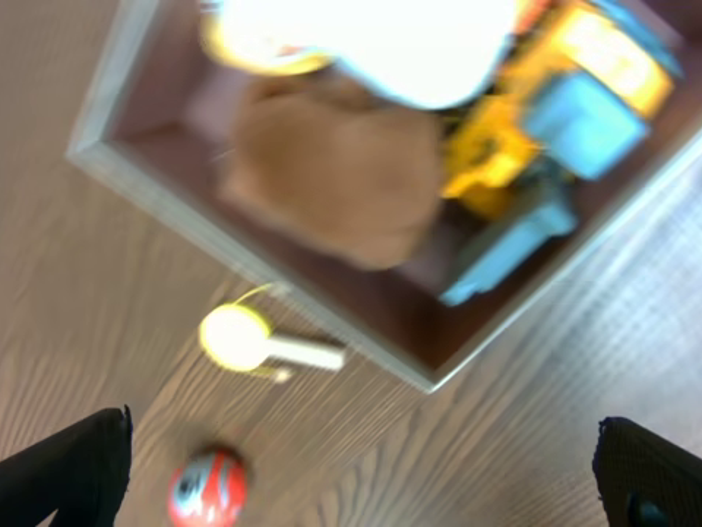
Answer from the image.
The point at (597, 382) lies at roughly 31.0 centimetres from the camera.
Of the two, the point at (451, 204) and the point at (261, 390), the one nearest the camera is the point at (451, 204).
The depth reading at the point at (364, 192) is 19.8 centimetres.
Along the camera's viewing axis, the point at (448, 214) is 27.8 centimetres out.
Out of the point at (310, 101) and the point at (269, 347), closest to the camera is the point at (310, 101).
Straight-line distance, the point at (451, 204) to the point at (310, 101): 11.6 centimetres.
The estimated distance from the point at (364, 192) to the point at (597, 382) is 22.3 centimetres.
